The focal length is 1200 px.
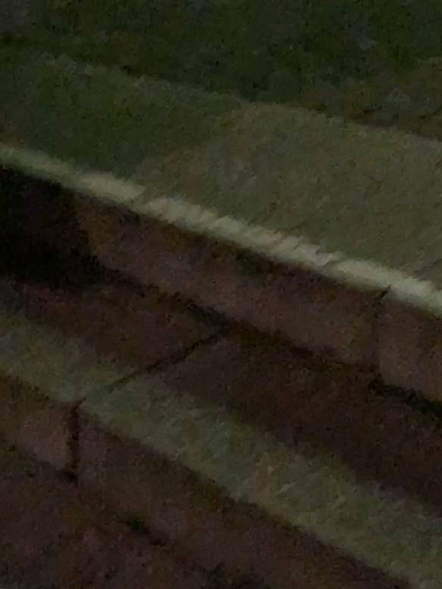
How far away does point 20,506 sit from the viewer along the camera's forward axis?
5.49 ft

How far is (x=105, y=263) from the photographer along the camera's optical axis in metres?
2.01

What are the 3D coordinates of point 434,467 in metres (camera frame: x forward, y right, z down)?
(1.51, 0.27, 0.22)

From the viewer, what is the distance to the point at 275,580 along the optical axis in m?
1.47

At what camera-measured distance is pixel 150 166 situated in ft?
7.21

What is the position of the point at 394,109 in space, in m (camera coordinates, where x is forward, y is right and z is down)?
(2.51, 0.36, -0.39)

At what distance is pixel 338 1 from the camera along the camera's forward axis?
3.47 metres

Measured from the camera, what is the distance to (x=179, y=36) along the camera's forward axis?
3.13 m

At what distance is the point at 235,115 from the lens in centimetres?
235

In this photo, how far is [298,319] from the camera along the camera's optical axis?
176 centimetres

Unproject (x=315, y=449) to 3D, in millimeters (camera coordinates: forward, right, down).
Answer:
(1576, 123, 203)

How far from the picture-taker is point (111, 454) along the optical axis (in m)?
1.69
